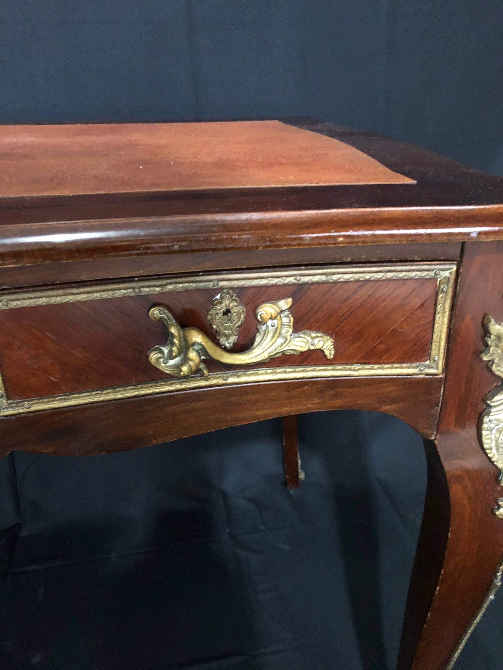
> The gilt bronze scroll ornament at (261, 350) from the desk leg at (291, 453), distance, in millimetres?
631 millimeters.
> please estimate depth for the gilt bronze scroll ornament at (261, 350)
(Unit: millimetres)
657 millimeters.
> How far is it from the spot at (335, 16) over to the spot at (209, 463), in millimetres?
767 millimeters.
> what depth is the desk leg at (291, 453) at
(Unit: millimetres)
1256 millimeters.
> What is the distance between the camera and the spot at (335, 16), in millimetres?
1138 millimeters.
> What depth does the camera see the spot at (209, 463) at, in millimetres?
1308 millimeters.
> Estimate, in the real 3D scene, the distance from the spot at (308, 225) to the spot at (244, 350). (Unit: millimetres)
131 millimeters.
> For this image, determine the depth of the spot at (308, 225). (Unit: millimetres)
605 millimeters.
